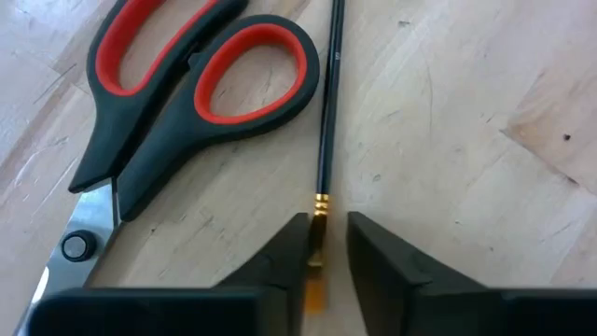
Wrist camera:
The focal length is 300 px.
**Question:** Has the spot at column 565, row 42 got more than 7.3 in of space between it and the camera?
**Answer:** Nope

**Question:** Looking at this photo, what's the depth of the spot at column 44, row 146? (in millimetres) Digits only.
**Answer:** 111

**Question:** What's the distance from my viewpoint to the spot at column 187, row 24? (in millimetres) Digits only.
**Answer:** 106

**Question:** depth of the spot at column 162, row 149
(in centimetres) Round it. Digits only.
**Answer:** 10

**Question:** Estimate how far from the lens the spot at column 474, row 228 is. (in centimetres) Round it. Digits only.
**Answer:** 11

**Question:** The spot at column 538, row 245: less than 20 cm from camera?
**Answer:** Yep

